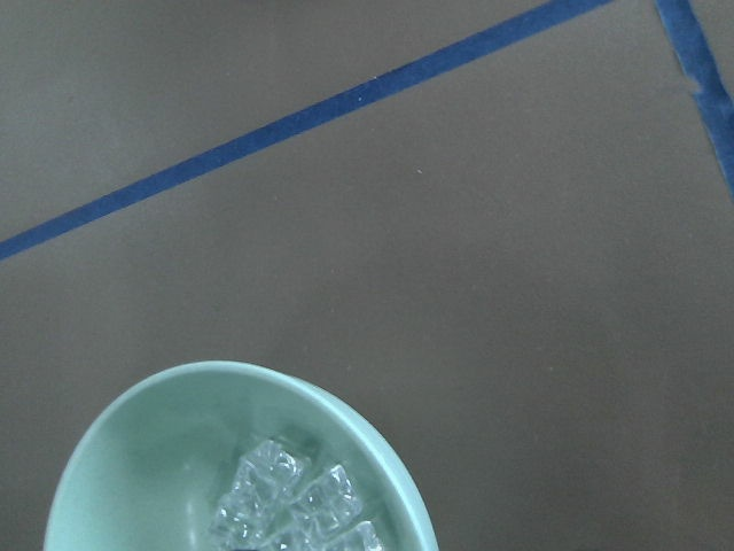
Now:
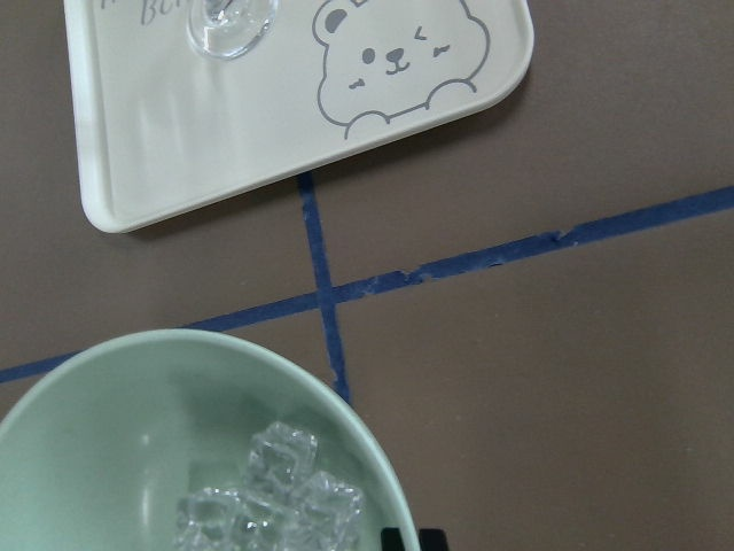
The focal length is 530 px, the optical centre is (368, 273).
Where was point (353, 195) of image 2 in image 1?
out of view
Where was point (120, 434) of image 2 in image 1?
out of view
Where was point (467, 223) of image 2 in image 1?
out of view
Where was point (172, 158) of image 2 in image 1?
out of view
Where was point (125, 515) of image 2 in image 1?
out of view
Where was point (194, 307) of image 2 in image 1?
[399, 40]
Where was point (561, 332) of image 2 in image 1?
out of view
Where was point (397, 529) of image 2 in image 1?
out of view
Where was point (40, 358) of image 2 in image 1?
[127, 182]
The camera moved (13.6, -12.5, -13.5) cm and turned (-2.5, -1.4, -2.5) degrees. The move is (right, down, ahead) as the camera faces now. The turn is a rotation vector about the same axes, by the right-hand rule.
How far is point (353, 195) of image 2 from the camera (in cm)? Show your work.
Same point in image 1: out of view, so can't triangulate
Depth by eye ≈ 31.0 cm
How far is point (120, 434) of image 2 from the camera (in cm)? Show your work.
Same point in image 1: out of view, so can't triangulate
Depth by eye ≈ 18.9 cm
